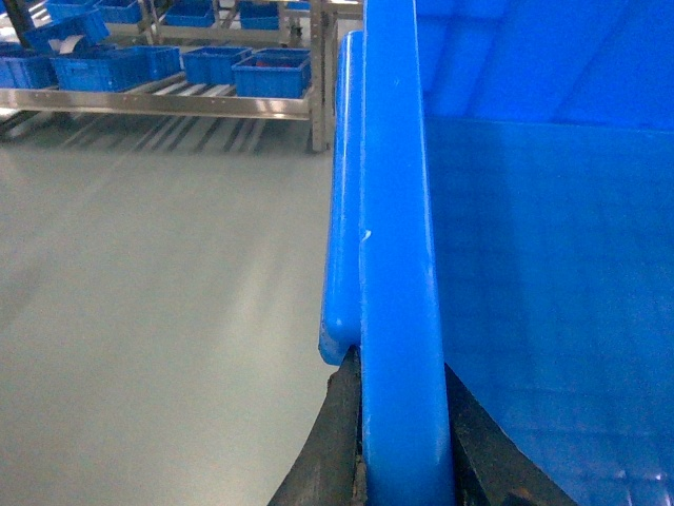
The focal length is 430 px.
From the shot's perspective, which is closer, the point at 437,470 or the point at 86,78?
the point at 437,470

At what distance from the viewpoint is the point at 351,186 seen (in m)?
0.108

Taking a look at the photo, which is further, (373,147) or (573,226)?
(573,226)

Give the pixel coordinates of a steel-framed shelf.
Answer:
[212, 103]

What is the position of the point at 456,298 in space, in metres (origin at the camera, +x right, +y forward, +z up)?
(0.063, 0.248, -0.022)

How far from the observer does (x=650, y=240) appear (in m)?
0.283

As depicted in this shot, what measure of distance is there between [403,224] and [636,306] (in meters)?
0.246

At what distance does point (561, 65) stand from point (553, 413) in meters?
0.214

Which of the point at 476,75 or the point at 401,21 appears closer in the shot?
the point at 401,21

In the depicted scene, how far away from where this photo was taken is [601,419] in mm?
233

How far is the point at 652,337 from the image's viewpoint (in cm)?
25.8

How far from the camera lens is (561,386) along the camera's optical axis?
0.239m

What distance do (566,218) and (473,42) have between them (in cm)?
12.6

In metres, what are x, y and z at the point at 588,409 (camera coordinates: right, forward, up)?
(0.132, 0.235, -0.082)

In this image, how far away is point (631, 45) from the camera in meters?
0.255

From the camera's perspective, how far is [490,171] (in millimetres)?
294

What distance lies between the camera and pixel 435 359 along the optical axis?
0.253 ft
